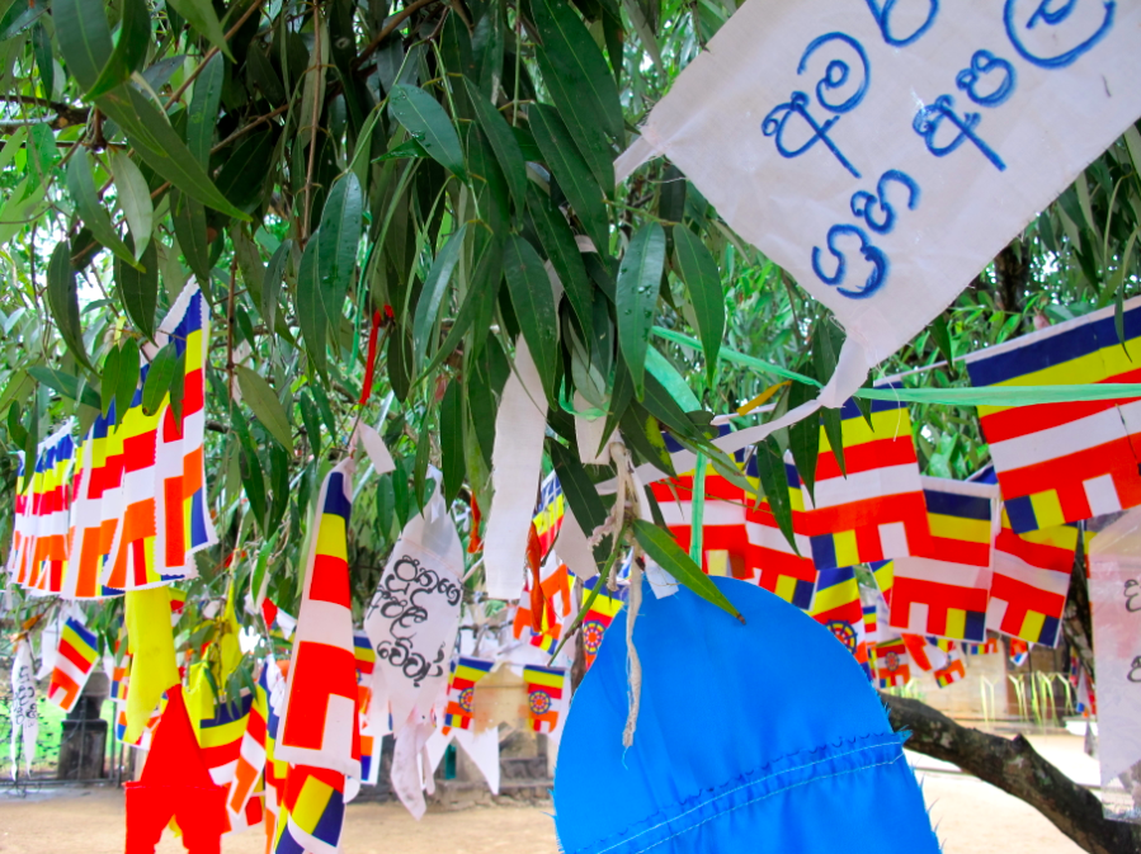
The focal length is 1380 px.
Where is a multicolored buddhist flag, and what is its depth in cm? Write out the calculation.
Location: (324, 646)
Endpoints: (298, 796), (342, 461)
Apparent span = sqrt((342 - 298)^2 + (796 - 461)^2) = 338 px
Actual span: about 37.7 cm
Depth = focal length * actual span / apparent span = 1380 * 37.7 / 338 = 153.9 cm
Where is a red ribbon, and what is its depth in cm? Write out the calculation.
Location: (371, 357)
Endpoints: (363, 405), (377, 308)
Apparent span = sqrt((377 - 363)^2 + (405 - 308)^2) = 98 px
Actual span: about 8.8 cm
Depth = focal length * actual span / apparent span = 1380 * 8.8 / 98 = 123.9 cm
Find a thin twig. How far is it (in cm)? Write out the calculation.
Location: (314, 128)
Endpoints: (303, 245), (319, 9)
Apparent span = sqrt((319 - 303)^2 + (245 - 9)^2) = 237 px
Actual span: about 18.8 cm
Depth = focal length * actual span / apparent span = 1380 * 18.8 / 237 = 109.5 cm
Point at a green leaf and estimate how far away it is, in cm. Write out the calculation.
Location: (639, 297)
Endpoints: (639, 399), (646, 223)
Apparent span = sqrt((646 - 639)^2 + (399 - 223)^2) = 176 px
Actual span: about 11.9 cm
Depth = focal length * actual span / apparent span = 1380 * 11.9 / 176 = 93.3 cm
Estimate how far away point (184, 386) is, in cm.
147.1
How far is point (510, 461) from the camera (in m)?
1.032
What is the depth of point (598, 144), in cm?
100.3
